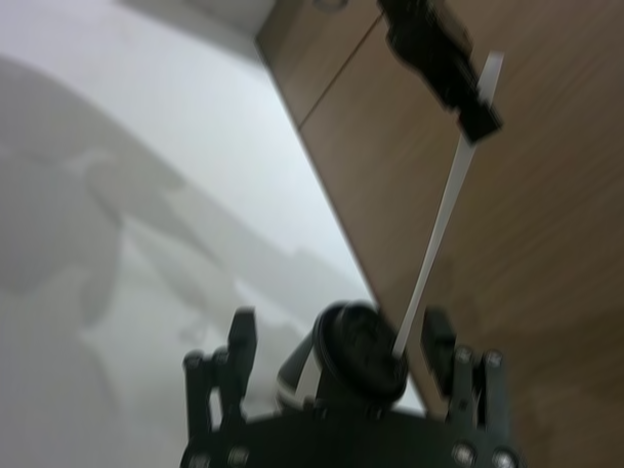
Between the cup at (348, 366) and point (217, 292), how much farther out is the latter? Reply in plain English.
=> The camera's distance to point (217, 292) is greater than its distance to the cup at (348, 366) by 10.8 cm.
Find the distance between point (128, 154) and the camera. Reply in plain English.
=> In camera coordinates, point (128, 154) has a depth of 43.5 cm.
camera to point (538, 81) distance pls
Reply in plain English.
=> In this image, the depth of point (538, 81) is roughly 41.1 cm.
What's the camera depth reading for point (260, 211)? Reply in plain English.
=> The z-distance from the camera to point (260, 211) is 52.2 cm.
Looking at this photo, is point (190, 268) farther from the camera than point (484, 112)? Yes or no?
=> yes
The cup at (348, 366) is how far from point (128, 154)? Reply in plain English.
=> The cup at (348, 366) lies at a distance from point (128, 154) of about 32.4 cm.
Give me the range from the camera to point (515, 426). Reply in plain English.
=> In camera coordinates, point (515, 426) has a depth of 38.3 cm.
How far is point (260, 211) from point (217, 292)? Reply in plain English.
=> Going straight from point (260, 211) to point (217, 292) covers 15.3 cm.
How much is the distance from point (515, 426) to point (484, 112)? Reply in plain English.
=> A string stretched from point (515, 426) to point (484, 112) would measure 32.2 cm.
